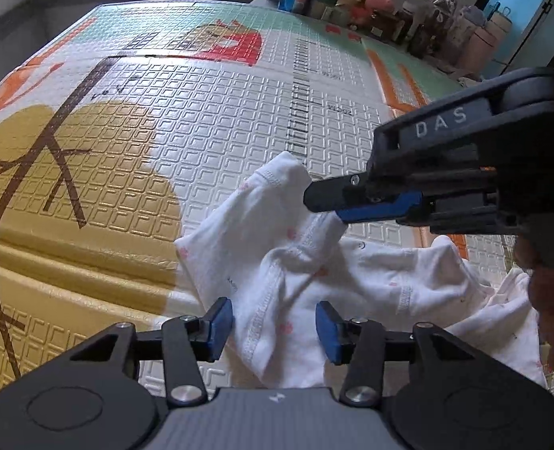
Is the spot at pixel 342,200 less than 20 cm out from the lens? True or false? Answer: True.
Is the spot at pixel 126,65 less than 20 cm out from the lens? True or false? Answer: False.
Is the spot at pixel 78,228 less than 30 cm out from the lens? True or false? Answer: True.
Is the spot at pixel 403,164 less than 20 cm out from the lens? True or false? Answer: True.
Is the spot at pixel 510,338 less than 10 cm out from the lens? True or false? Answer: False.
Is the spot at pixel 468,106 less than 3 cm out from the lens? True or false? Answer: False.
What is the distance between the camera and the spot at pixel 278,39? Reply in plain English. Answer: Estimated at 41.3 cm.
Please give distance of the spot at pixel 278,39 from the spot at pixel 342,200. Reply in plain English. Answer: About 39.9 cm, straight-line.
